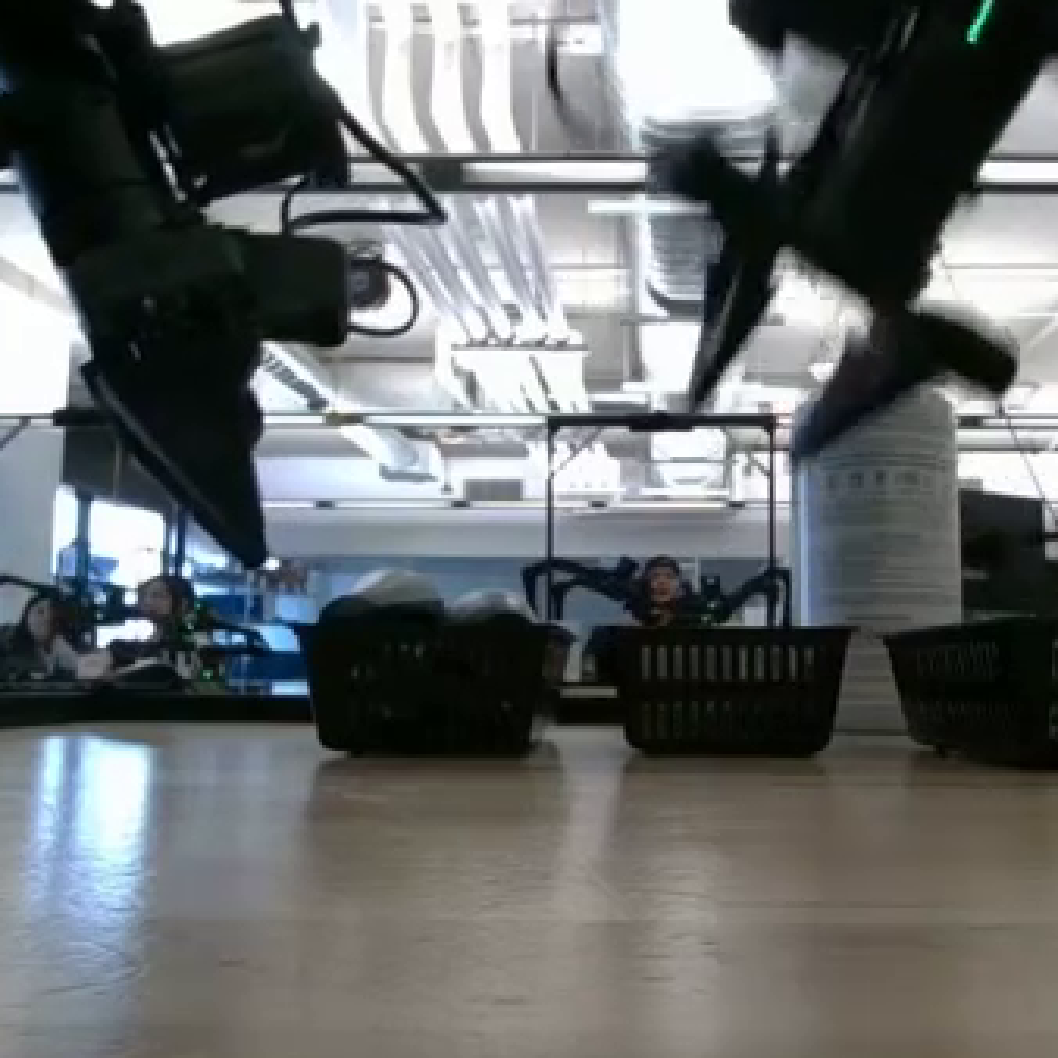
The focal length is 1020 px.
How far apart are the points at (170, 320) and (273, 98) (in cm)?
12.6
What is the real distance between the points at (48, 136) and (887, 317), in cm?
36.0
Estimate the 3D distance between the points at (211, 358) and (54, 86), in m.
0.139
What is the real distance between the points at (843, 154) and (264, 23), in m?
0.265
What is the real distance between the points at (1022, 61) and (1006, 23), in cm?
1.6
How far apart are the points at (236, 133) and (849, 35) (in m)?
0.264
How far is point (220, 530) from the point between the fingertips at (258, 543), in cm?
3.2
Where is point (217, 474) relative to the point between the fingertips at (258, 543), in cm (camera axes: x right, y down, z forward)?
-0.3, -2.6, -3.3
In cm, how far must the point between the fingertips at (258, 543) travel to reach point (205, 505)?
4.3
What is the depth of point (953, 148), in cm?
41.7
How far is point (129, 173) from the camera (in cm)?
42.0
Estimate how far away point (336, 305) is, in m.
0.452
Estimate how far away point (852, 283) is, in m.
0.440
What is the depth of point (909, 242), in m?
0.429
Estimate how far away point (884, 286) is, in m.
0.463
